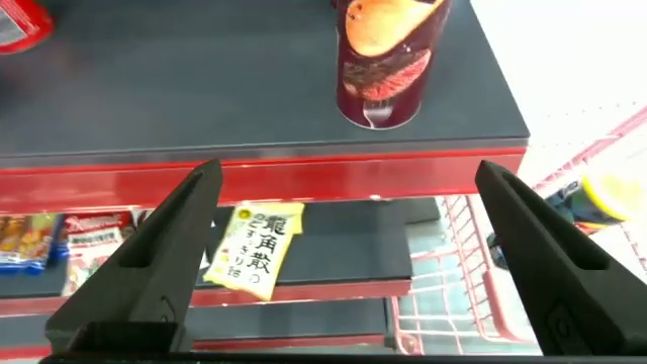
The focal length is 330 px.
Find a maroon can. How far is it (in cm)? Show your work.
Location: (389, 61)
Edge pixels: (338, 64), (431, 64)
Size in the image = 431 - 338 = 93 px
Actual size ≈ 5.8 cm
Depth = focal length * actual size / size in the image = 330 * 5.8 / 93 = 20.6 cm
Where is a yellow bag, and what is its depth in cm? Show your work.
Location: (253, 248)
Edge pixels: (226, 229), (284, 256)
Size in the image = sqrt((284 - 226)^2 + (256 - 229)^2) = 64 px
Actual size ≈ 12.5 cm
Depth = focal length * actual size / size in the image = 330 * 12.5 / 64 = 64.5 cm
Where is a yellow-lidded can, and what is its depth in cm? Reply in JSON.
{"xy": [617, 192], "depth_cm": 34.1}
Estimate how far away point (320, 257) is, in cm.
62.9
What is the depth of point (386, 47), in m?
0.185
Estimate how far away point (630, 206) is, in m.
0.336
